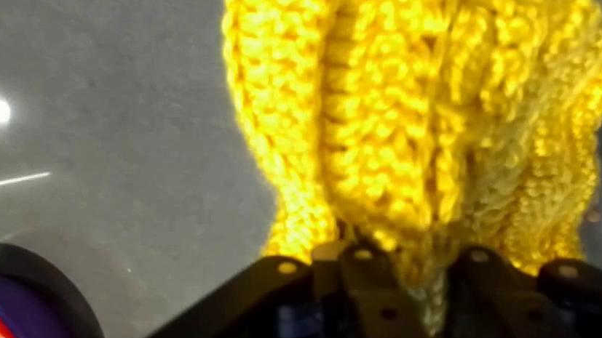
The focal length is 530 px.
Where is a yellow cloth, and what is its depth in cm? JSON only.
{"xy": [430, 73], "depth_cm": 12.7}
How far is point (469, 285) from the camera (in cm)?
11.6
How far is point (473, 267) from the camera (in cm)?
12.2
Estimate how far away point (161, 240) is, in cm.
30.3
